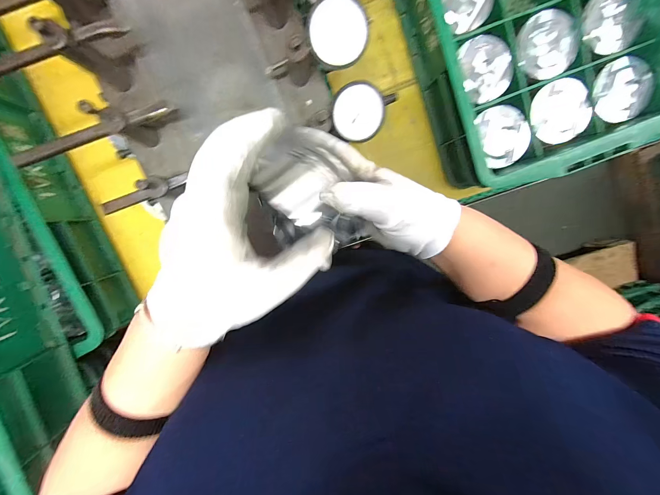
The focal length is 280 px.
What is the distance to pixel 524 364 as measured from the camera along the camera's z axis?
191mm

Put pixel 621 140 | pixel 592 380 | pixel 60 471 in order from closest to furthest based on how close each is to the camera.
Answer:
pixel 592 380 → pixel 60 471 → pixel 621 140

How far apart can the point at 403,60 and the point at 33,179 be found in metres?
0.542

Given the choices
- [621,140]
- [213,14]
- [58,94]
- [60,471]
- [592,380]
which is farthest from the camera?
[58,94]

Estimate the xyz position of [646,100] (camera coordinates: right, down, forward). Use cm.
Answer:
(47.0, -21.8, 41.3)

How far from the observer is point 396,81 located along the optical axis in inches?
17.38

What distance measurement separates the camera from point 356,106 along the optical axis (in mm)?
276

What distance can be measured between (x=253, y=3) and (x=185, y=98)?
117mm

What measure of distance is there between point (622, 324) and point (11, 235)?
62.7cm

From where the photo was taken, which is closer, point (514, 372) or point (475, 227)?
point (514, 372)

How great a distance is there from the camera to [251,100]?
295 millimetres

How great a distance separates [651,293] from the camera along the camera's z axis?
104.5cm

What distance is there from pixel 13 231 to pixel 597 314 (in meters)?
0.607

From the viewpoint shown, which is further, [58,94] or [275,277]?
[58,94]

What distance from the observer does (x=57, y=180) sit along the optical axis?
15.75 inches

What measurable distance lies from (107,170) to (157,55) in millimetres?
254

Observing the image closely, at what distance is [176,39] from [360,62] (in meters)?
0.270

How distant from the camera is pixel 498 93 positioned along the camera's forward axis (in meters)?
0.392

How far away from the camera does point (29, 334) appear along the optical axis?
1.038 ft

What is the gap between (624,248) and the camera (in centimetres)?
116.2

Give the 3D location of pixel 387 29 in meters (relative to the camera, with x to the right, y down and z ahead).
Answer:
(0.088, -0.336, 0.429)

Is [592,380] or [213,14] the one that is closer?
[592,380]

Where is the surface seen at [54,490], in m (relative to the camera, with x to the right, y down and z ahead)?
(-0.203, 0.179, 0.206)
